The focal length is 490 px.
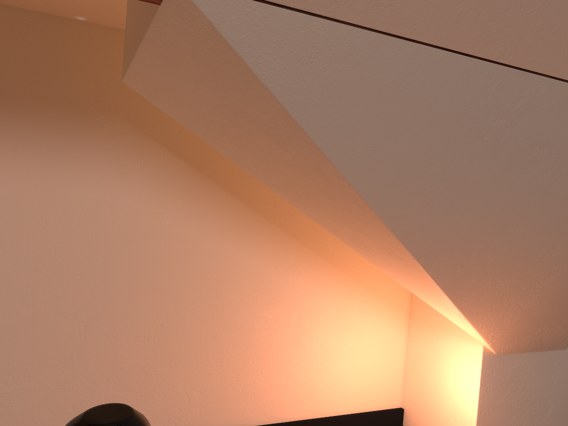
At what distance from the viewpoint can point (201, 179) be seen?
228 cm

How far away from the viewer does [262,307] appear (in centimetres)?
245

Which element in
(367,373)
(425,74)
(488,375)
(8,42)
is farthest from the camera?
(367,373)

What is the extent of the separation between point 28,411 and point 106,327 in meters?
0.46

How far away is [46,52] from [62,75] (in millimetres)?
104

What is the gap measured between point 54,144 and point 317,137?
1320 millimetres

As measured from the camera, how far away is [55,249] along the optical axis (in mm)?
2040

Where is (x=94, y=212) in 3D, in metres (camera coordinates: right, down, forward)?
(-0.81, -0.09, 2.09)

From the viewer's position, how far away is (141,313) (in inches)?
86.9

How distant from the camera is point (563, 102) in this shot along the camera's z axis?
136 centimetres

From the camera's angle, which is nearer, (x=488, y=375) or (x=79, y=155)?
(x=79, y=155)

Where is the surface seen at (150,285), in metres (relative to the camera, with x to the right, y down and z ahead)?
(-0.60, 0.24, 2.21)

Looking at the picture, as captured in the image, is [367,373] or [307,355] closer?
[307,355]

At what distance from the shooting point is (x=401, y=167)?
1.34m

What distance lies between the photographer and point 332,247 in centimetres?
259

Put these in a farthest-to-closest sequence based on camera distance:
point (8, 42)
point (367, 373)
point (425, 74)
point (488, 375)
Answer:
point (367, 373) > point (488, 375) > point (8, 42) > point (425, 74)

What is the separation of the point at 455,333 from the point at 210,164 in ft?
4.89

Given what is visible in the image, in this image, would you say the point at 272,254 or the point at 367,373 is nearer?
the point at 272,254

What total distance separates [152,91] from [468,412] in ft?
6.79

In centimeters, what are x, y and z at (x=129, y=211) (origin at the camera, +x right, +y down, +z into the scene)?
(-68, -9, 215)

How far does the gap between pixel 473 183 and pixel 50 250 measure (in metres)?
1.65

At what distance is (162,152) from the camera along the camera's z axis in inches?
86.6

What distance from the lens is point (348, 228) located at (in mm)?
1740
